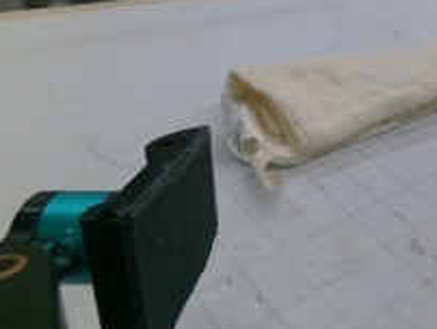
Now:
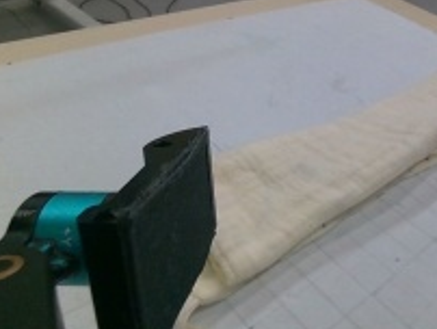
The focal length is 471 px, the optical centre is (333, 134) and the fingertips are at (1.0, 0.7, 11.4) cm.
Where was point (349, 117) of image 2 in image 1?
[410, 49]
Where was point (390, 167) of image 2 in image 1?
out of view
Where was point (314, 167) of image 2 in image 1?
[378, 75]
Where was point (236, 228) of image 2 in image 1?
[308, 108]
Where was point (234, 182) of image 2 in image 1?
[305, 81]
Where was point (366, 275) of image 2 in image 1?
[427, 162]
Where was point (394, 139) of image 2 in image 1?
out of view
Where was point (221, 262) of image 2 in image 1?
[296, 130]
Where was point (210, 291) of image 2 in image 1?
[285, 153]
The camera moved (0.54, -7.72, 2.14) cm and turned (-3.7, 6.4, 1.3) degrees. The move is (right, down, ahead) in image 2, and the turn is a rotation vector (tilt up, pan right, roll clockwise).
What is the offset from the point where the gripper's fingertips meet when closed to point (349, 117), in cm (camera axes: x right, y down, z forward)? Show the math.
In image 1: (410, 49)
Lens distortion: small
Without the rotation = (410, 49) rotated by (3.7, -6.4, -1.3) degrees = (355, 17)
Parallax in y = 17 − 117 = -100 px
Pixels from centre = 17 − 134 = -117 px
Depth = (focal length × move down − pixels from centre × move ahead) ÷ parallax = (471 × (-7.72) − (-117) × 2.14) ÷ (-100) = (-3636.12 − (-250.38)) ÷ (-100) = -3385.74 ÷ (-100) = 33.9 cm
Right of the camera = (x − centre x) × depth ÷ focal length = (349 − 333) × 33.9 ÷ 471 = 1.2 cm
Down from the camera = (y − centre y) × depth ÷ focal length = (117 − 134) × 33.9 ÷ 471 = -1.2 cm
Offset = (right, down, depth) − fingertips = (1.2, -1.2, 33.9) − (1.0, 0.7, 11.4) = (0.2, -1.9, 22.5) cm
Between the fingers? no
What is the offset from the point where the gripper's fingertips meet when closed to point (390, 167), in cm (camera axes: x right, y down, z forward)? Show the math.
In image 1: out of view, so can't triangulate
Estimated depth ≈ 28.8 cm
Right of the camera = (x − centre x) × depth ÷ focal length = (390 − 333) × 28.8 ÷ 471 = 3.5 cm
Down from the camera = (y − centre y) × depth ÷ focal length = (167 − 134) × 28.8 ÷ 471 = 2.0 cm
Offset = (right, down, depth) − fingertips = (3.5, 2.0, 28.8) − (1.0, 0.7, 11.4) = (2.5, 1.3, 17.4) cm
Between the fingers? no
